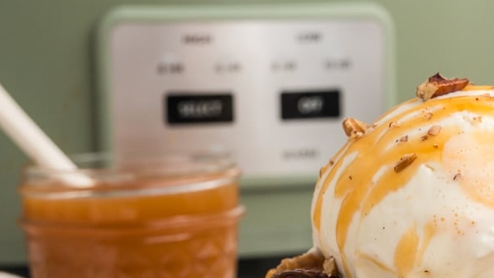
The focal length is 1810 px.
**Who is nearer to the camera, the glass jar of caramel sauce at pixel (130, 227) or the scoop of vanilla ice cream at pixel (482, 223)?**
The scoop of vanilla ice cream sits closer.

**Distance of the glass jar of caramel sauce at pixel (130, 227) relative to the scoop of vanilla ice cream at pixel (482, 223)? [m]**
About 0.179 m apart.

